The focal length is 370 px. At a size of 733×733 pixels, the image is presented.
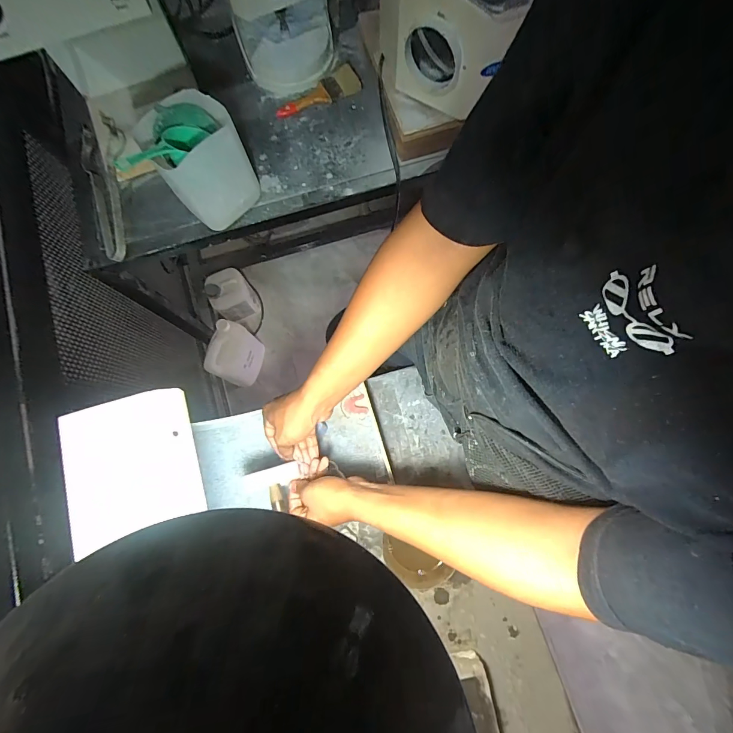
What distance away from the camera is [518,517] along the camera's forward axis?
0.366m

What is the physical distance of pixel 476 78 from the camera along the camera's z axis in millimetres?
644

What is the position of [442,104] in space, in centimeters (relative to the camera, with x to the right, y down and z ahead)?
(14.5, -49.7, 69.6)

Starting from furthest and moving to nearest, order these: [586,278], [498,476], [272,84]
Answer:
1. [272,84]
2. [498,476]
3. [586,278]

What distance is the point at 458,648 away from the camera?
58.5 centimetres

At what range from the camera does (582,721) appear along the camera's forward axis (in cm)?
112.0

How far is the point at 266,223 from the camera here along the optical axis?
0.785m

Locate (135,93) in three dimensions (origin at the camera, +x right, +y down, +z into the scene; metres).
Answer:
(-0.474, -0.560, 0.754)

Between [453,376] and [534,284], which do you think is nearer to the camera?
[534,284]

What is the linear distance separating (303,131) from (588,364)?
31.64 inches

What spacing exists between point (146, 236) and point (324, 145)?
1.393ft

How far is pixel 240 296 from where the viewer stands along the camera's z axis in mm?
1310

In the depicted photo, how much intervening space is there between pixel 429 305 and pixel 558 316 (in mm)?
154

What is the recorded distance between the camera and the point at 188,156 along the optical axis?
606mm

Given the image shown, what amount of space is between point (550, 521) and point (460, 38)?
728 mm

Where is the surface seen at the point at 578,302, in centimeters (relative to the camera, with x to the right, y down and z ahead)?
(16.0, -4.9, 27.7)

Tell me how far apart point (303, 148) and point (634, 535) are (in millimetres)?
873

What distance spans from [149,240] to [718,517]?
0.913m

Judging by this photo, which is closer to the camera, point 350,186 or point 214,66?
point 350,186

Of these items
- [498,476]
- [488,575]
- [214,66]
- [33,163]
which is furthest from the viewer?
[214,66]

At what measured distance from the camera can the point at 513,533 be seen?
0.359 m

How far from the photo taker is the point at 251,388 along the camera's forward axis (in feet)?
4.570

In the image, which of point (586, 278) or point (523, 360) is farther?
point (523, 360)
